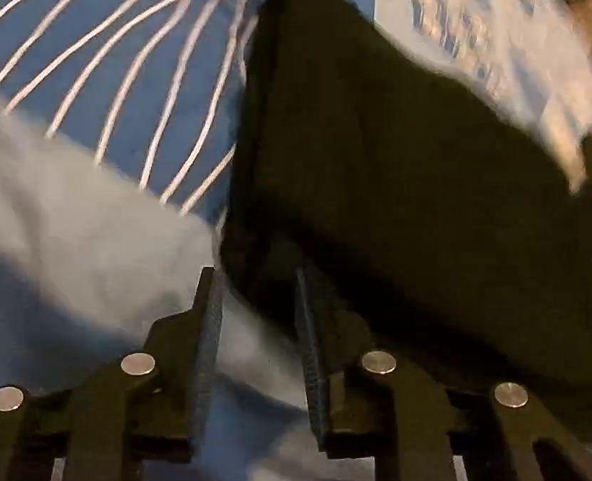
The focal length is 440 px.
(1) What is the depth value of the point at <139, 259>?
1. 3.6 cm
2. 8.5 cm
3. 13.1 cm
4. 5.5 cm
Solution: 3
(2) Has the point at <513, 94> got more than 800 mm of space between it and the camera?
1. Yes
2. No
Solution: 2
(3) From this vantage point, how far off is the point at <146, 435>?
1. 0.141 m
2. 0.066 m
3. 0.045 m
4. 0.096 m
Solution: 2
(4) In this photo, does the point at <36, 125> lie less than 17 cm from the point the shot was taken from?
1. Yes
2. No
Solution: 1
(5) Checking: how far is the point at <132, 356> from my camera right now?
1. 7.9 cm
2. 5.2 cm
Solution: 1
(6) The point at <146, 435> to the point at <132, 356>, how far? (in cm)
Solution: 1.8 cm.
